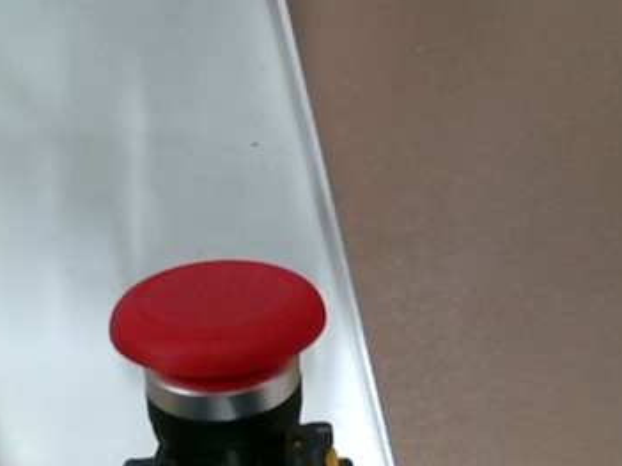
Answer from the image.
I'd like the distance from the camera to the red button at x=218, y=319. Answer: Roughly 12 cm.
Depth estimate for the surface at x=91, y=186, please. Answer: Roughly 18 cm.
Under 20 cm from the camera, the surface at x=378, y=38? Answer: No.
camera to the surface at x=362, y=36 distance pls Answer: Roughly 32 cm.
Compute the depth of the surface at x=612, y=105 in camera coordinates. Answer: Roughly 33 cm.
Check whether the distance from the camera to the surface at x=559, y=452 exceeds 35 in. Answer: No.
